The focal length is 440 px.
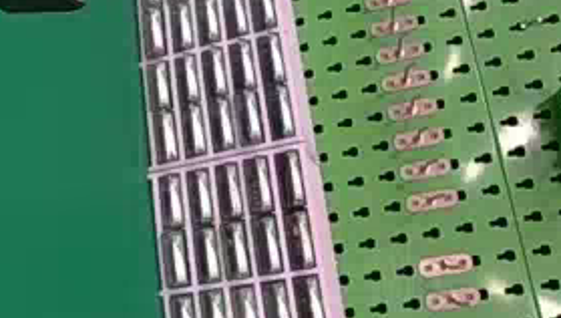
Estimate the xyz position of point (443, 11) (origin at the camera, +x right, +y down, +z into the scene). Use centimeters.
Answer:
(27.1, -24.6, 71.8)

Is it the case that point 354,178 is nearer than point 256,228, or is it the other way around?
point 256,228

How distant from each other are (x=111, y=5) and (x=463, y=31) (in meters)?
0.541

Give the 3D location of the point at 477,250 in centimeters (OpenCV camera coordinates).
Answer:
(29.7, 13.8, 63.9)

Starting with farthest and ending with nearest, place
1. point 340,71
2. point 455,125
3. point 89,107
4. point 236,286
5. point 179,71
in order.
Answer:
point 340,71, point 455,125, point 179,71, point 236,286, point 89,107

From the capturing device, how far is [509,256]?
2.074ft

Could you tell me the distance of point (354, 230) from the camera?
2.249 feet

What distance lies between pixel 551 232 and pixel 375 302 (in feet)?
0.920

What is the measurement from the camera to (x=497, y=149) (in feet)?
2.161

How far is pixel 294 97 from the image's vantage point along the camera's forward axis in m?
0.594

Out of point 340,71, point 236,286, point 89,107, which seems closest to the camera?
point 89,107

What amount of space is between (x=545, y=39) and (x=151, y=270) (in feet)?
2.244

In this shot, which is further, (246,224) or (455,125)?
(455,125)

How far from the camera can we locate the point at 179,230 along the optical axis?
1.920 ft

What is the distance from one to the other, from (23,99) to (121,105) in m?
0.176

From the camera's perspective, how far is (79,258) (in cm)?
44.4

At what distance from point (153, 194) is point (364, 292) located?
0.350 meters

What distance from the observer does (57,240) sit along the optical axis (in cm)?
41.7

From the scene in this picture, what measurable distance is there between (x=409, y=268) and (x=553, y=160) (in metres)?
0.272

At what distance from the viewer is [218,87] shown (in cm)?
61.4

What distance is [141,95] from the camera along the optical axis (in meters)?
0.644

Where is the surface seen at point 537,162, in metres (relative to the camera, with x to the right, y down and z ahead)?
(0.389, 0.005, 0.641)

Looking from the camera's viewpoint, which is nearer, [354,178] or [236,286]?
[236,286]
